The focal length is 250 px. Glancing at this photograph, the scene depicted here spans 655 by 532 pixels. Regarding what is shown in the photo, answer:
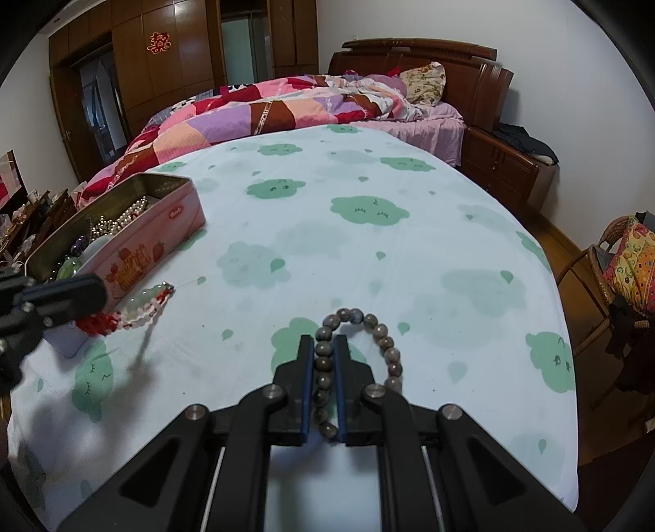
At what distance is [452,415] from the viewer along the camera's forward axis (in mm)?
61

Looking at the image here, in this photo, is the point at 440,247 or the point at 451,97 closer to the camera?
the point at 440,247

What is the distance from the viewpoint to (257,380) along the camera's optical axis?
121 mm

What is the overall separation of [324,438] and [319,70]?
3857 millimetres

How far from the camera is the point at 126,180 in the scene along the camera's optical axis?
0.233 meters

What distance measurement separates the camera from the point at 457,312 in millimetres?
137

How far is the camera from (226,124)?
0.756 m

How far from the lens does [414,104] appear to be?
3.943 ft

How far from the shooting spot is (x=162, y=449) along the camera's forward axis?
4.7 centimetres

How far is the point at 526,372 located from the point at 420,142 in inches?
49.98

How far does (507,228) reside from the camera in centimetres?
18.5

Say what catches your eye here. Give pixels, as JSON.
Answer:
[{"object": "grey-brown bead bracelet", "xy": [379, 332]}]

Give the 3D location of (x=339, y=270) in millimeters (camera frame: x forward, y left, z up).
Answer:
(172, -13, 6)

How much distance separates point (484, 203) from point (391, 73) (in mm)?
1862

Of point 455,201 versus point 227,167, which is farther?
point 227,167

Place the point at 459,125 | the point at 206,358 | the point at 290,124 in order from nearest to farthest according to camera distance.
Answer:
the point at 206,358 → the point at 290,124 → the point at 459,125

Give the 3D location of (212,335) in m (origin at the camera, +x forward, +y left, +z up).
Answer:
(0.141, 0.065, -0.034)

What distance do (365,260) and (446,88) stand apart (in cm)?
175.0
